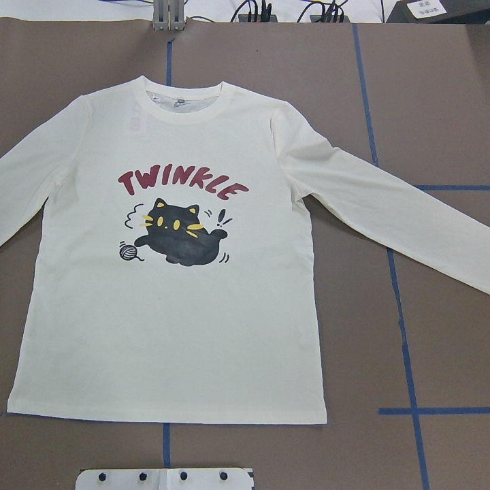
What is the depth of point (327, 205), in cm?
87.7
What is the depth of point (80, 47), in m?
1.02
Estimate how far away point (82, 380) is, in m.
0.77
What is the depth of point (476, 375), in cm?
78.7
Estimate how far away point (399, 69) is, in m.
1.00
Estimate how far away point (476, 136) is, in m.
0.94
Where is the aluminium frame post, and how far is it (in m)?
(168, 15), 0.990 m
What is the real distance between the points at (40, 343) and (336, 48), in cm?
85.0
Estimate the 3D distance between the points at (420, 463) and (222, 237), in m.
0.47
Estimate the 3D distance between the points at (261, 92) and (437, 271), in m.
0.48
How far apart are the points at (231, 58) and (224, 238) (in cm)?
41.5
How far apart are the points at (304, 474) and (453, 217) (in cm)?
53.3
